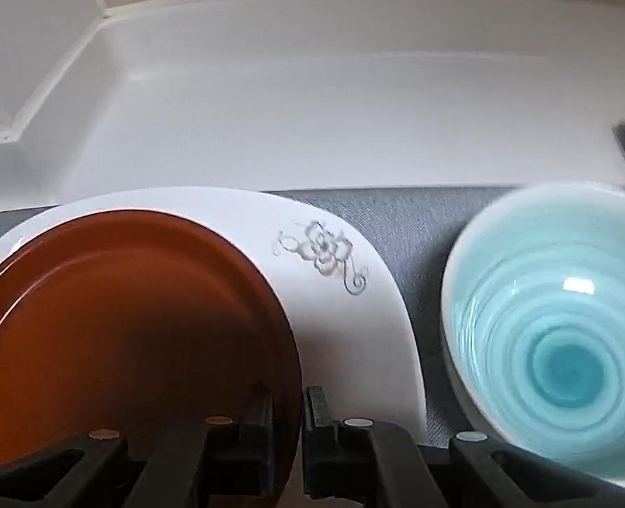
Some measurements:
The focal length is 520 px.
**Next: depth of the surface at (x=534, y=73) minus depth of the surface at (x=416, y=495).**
~254 mm

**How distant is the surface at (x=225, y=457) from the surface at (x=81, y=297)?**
~117 mm

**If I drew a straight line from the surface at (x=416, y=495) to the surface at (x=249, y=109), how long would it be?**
~290 mm

